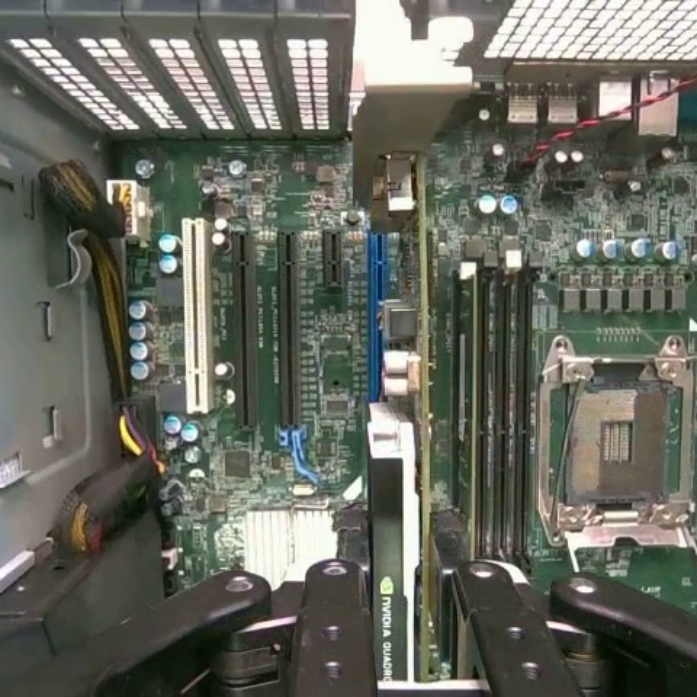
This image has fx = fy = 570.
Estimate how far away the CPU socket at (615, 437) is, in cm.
27.3
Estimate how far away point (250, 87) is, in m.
0.200
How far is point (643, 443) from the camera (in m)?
0.274
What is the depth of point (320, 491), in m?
0.271
